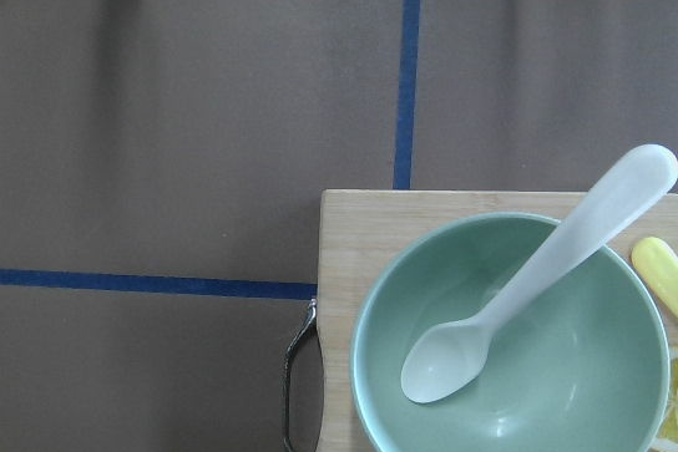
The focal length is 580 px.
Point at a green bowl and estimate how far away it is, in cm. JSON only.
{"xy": [558, 419], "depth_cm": 28.5}
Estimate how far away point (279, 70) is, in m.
0.352
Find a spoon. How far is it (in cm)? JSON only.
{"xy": [448, 356], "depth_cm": 29.1}
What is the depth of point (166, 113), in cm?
35.7
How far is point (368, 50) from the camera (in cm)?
34.9
